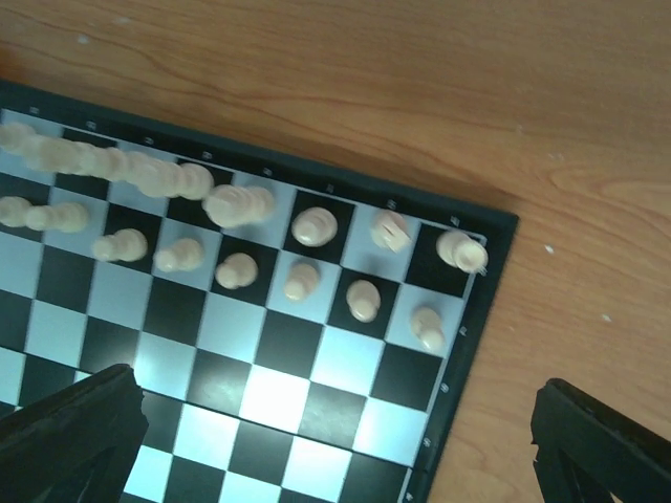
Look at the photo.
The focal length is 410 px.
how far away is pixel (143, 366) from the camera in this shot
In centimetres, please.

22.2 centimetres

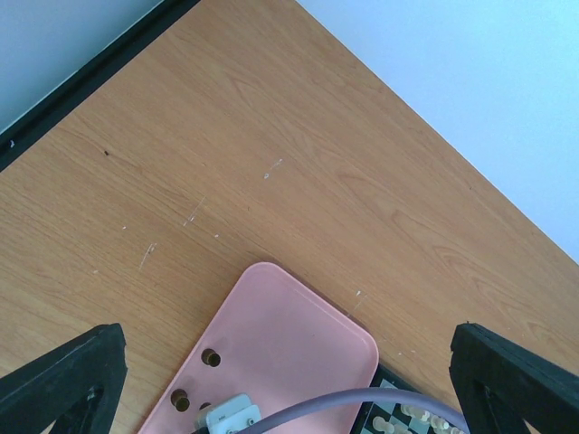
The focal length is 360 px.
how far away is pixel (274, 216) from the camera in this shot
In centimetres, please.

46.8 centimetres

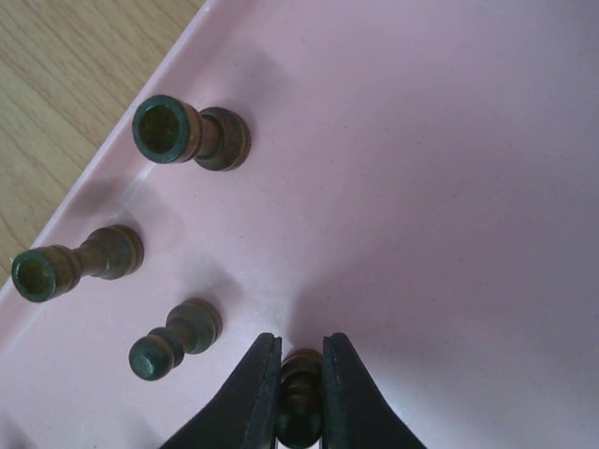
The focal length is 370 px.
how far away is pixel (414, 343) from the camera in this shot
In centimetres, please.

9.7 centimetres

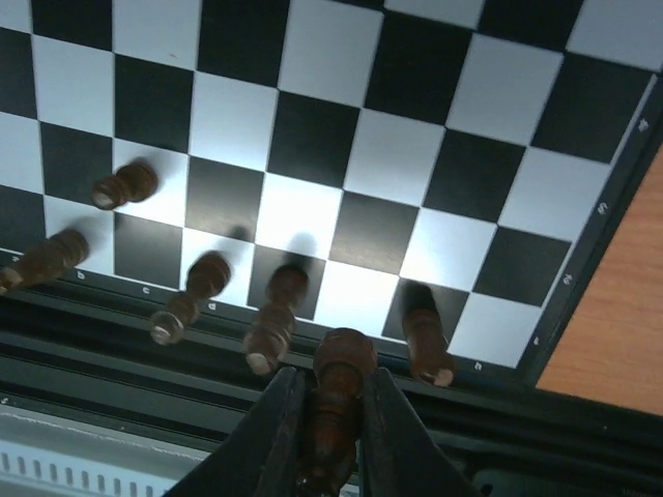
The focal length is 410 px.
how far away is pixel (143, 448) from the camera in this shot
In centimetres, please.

25.3 centimetres

